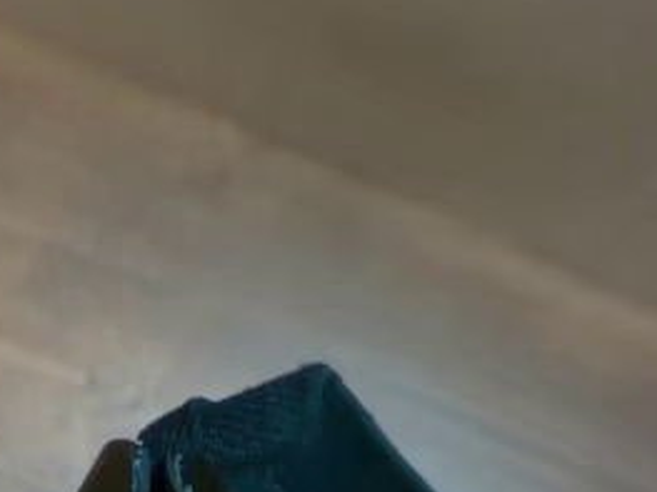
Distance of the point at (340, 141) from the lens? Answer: Maybe 66.5 cm.
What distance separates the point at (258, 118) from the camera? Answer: Depth: 67.2 cm.
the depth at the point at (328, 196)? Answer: Somewhere near 68.4 cm.
